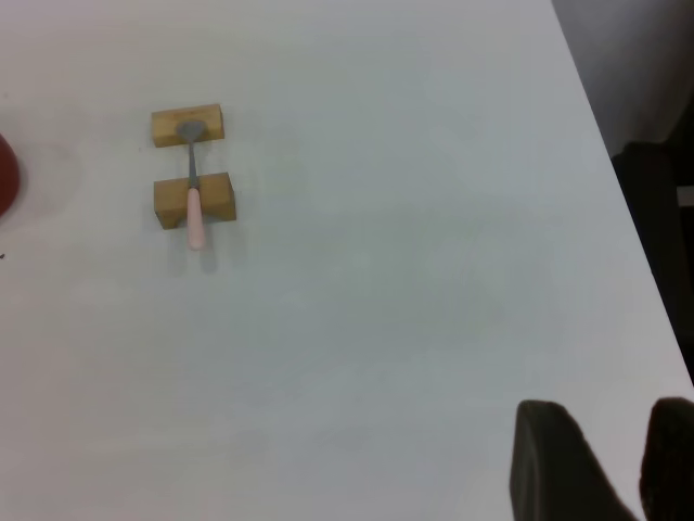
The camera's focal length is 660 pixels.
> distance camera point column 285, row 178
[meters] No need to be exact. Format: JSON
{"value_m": 0.57}
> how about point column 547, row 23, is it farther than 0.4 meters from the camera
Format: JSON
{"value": true}
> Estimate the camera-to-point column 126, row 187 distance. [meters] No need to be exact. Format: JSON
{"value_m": 0.57}
